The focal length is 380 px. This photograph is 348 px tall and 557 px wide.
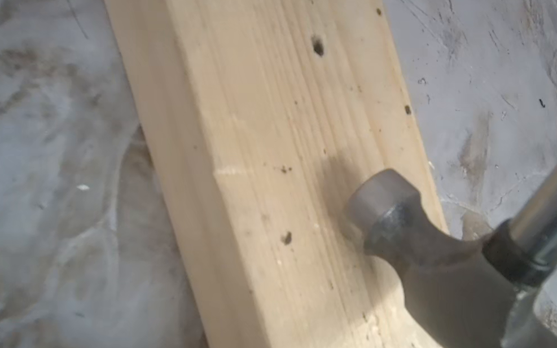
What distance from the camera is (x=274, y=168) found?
0.100 metres

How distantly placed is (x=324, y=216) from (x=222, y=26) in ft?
0.171

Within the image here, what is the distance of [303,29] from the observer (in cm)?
12.0

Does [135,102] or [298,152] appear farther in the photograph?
[135,102]

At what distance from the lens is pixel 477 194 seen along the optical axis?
0.693ft

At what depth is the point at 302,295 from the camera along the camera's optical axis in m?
0.091

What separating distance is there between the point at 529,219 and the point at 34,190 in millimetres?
115

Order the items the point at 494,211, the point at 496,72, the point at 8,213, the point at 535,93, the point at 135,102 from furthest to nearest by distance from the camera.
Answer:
the point at 535,93, the point at 496,72, the point at 494,211, the point at 135,102, the point at 8,213

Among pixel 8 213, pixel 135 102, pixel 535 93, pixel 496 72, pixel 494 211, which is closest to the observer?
pixel 8 213

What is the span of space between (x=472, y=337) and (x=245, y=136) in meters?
0.068

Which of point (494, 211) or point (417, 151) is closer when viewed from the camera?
point (417, 151)

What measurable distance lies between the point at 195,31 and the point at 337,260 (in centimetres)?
6.4

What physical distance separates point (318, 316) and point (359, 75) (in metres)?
0.075

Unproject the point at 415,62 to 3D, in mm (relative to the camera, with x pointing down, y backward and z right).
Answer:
(-56, -211, 76)

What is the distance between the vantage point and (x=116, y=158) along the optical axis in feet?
0.389

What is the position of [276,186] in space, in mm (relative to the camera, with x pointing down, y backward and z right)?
(4, -98, 0)

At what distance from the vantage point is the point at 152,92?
11.2 centimetres

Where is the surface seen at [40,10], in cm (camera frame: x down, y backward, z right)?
(-4.1, -12.1, -6.4)

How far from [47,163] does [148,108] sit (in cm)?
2.9

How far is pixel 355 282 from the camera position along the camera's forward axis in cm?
9.9

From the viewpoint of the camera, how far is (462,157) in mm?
213

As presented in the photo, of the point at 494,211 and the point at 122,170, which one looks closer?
the point at 122,170

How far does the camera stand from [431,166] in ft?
0.640
